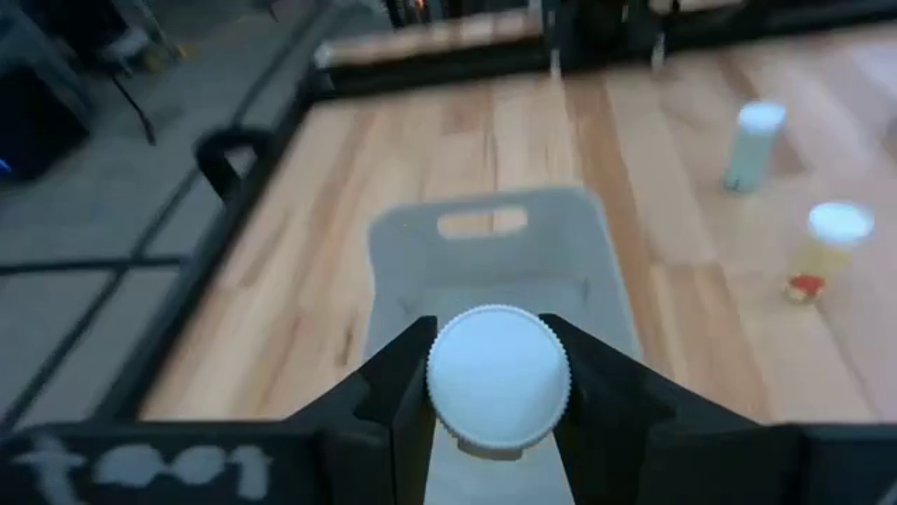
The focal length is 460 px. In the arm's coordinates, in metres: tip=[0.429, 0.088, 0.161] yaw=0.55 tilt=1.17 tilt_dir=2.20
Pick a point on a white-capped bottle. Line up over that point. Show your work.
White-capped bottle: at (499, 382)
Where the gripper would land: below the picture
Offset right in the picture ≈ 0.002 m
Offset up in the picture ≈ -0.022 m, ignoring height (the point only appears above the landing spot because of the viewpoint)
Picture right, in the arm's axes = (cos(yaw), sin(yaw)) = (cos(0.55), sin(0.55)) = (0.853, 0.523)
Picture up, in the arm's axes = (-sin(yaw), cos(yaw)) = (-0.523, 0.853)
Move = offset right · picture right + offset up · picture up = 0.002 · (0.853, 0.523) + (-0.022) · (-0.523, 0.853) = (0.013, -0.018) m
Target = tip + move = (0.429, 0.088) + (0.013, -0.018) = (0.442, 0.070) m
Length of the move = √(0.013² + (-0.018)²) = 0.022 m
Already lined up (within 0.02 m)? 0.022 ≥ 0.02, so no
